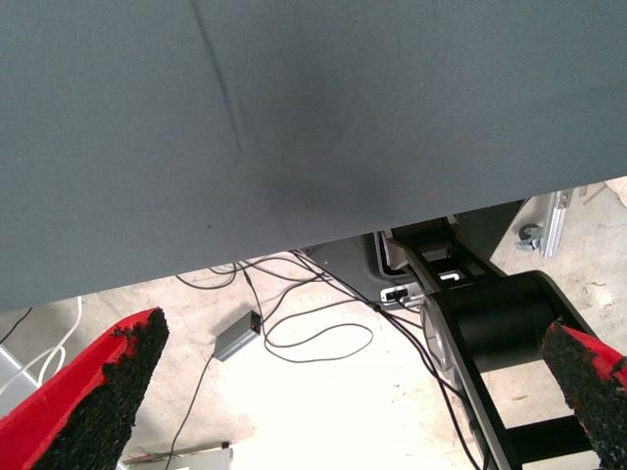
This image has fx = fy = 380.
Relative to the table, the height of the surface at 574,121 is 0.0 cm.
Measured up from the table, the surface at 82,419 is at 16.6 cm.
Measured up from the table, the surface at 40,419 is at 16.8 cm.
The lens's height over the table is 20.6 cm.
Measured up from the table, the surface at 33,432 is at 17.0 cm.
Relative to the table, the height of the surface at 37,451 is 17.2 cm.
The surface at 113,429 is 16.2 cm above the table.
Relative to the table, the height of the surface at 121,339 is 14.9 cm.
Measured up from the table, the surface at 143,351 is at 14.6 cm.
